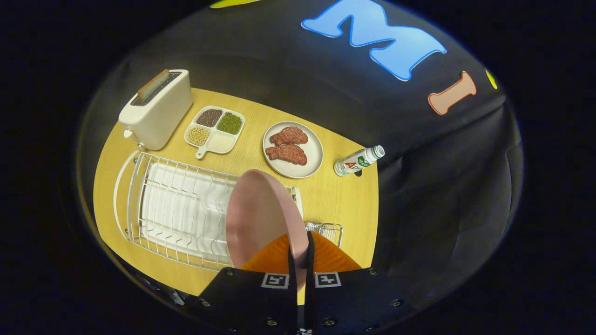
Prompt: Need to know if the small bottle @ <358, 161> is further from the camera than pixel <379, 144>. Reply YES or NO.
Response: NO.

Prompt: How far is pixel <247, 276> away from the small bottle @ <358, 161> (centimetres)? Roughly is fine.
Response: 44

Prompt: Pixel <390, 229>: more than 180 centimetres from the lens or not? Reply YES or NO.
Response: NO.

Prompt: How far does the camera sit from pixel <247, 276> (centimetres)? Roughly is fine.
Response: 6

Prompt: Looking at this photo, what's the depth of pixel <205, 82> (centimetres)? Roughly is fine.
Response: 37

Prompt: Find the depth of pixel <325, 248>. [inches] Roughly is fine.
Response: 4

